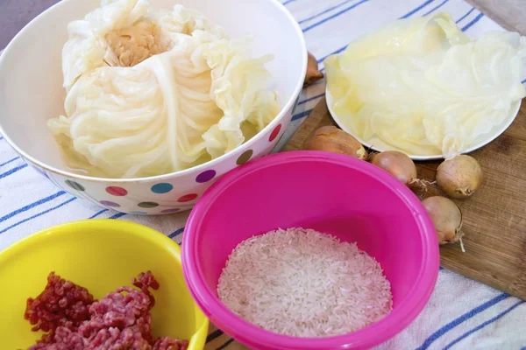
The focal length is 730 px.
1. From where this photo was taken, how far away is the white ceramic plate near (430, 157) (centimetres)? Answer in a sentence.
From where the picture was taken, the white ceramic plate near (430, 157) is about 77.7 centimetres away.
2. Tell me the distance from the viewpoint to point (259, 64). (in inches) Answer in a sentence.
In this image, the depth of point (259, 64) is roughly 28.4 inches.
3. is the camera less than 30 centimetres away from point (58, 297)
No
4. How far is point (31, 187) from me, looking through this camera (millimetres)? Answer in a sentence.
In this image, the depth of point (31, 187) is roughly 804 millimetres.
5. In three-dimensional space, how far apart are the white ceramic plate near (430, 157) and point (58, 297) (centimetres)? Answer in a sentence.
The white ceramic plate near (430, 157) and point (58, 297) are 40.2 centimetres apart.
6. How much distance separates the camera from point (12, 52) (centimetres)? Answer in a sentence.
In camera coordinates, point (12, 52) has a depth of 74.1 centimetres.
